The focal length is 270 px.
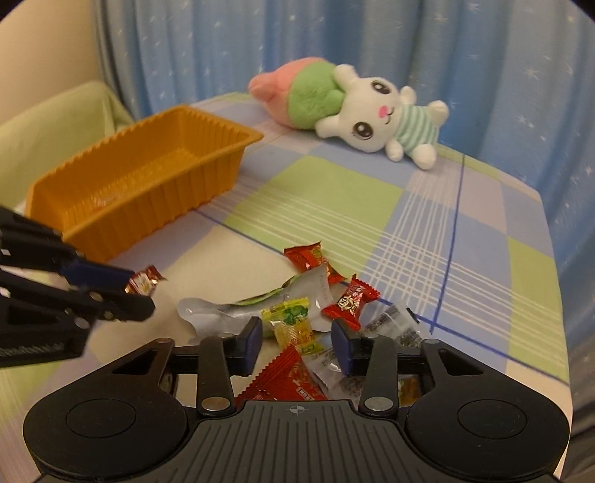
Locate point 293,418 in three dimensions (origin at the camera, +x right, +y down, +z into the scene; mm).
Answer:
(-1, 35, 53)

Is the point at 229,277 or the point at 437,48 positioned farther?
the point at 437,48

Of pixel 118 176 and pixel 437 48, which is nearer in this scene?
pixel 118 176

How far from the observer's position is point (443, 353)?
7.7 centimetres

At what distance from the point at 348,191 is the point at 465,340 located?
20.4 cm

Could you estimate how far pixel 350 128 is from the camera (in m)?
0.36

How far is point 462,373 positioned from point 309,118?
40.5 centimetres

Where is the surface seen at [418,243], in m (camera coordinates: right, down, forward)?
(0.118, -0.014, 0.252)

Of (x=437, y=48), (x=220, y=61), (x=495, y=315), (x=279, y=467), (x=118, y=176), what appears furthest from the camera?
(x=220, y=61)

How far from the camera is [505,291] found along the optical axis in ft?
0.69

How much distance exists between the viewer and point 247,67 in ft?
2.11

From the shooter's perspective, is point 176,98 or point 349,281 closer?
point 349,281

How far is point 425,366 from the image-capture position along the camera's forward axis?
0.07 m

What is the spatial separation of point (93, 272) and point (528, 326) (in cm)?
34.4

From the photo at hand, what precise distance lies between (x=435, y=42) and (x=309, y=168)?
39.0 centimetres

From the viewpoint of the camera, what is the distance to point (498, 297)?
0.20 m

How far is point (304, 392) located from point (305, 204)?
0.666 ft

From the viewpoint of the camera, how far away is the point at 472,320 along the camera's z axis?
0.624ft

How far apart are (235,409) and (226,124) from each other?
0.31m

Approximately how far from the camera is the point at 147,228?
0.813 feet

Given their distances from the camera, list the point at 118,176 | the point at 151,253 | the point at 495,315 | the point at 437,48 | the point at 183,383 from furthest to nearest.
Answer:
the point at 437,48 > the point at 118,176 > the point at 151,253 > the point at 495,315 > the point at 183,383

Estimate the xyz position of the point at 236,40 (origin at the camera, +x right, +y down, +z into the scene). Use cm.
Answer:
(-17.2, -61.7, 59.9)

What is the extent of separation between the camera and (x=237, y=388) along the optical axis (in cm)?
16.0
